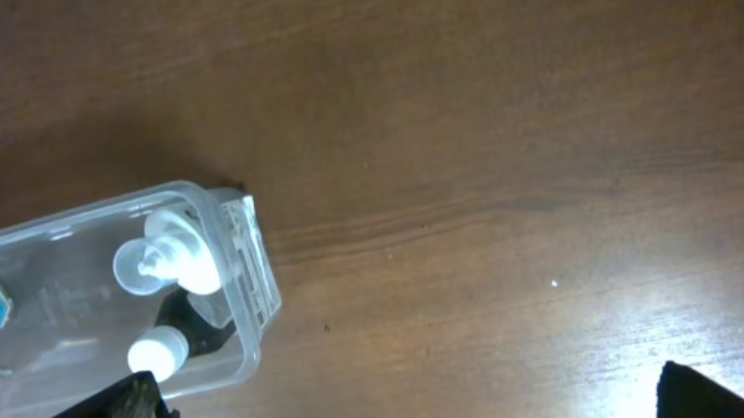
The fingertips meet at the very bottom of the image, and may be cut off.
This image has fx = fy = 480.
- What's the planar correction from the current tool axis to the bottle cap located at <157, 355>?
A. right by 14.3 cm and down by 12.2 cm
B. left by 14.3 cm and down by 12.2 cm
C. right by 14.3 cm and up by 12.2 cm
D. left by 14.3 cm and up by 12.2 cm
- B
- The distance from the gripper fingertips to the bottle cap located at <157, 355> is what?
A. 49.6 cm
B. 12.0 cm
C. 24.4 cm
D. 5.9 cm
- C
